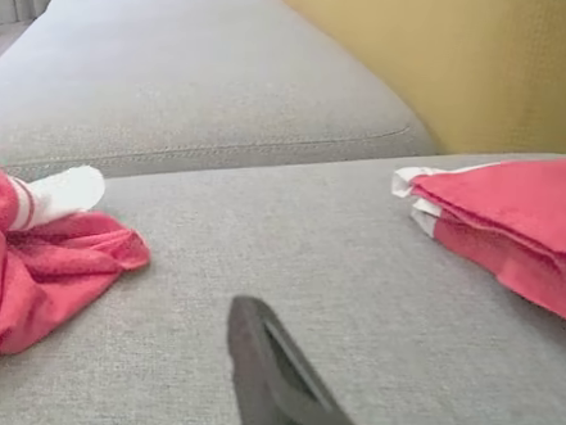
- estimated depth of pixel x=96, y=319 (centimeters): 27.7
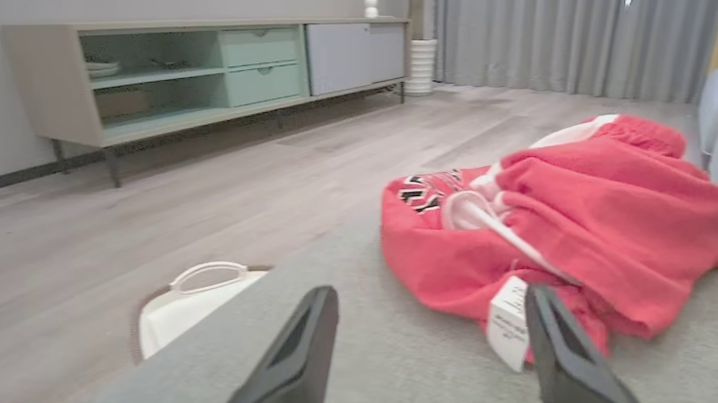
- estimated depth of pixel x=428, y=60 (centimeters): 334.9
